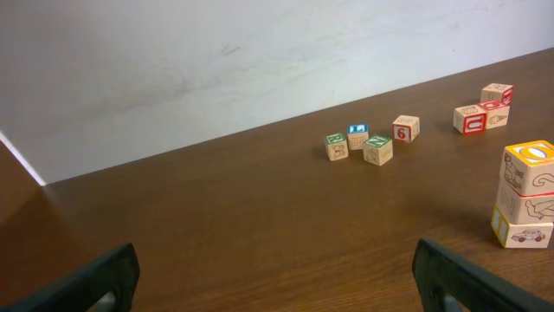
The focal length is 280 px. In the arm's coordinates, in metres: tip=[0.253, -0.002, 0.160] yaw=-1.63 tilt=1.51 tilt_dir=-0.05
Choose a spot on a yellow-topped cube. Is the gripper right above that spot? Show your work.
Yellow-topped cube: at (529, 155)
Going straight down, the gripper lands: below the image
Error right in the image ≈ 0.187 m
Error up in the image ≈ 0.125 m
Image right, in the arm's axes = (cos(yaw), sin(yaw)) = (cos(-1.63), sin(-1.63)) = (-0.059, -0.998)
Image up, in the arm's axes = (-sin(yaw), cos(yaw)) = (0.998, -0.059)
Move = error right × image right + error up × image up = 0.187 × (-0.059, -0.998) + 0.125 × (0.998, -0.059) = (0.114, -0.194) m
New position = tip + move = (0.253, -0.002) + (0.114, -0.194) = (0.367, -0.196) m
Distance to move = √(0.114² + (-0.194)²) = 0.225 m
Lined up (within 0.02 m)? 0.225 ≥ 0.02, so no
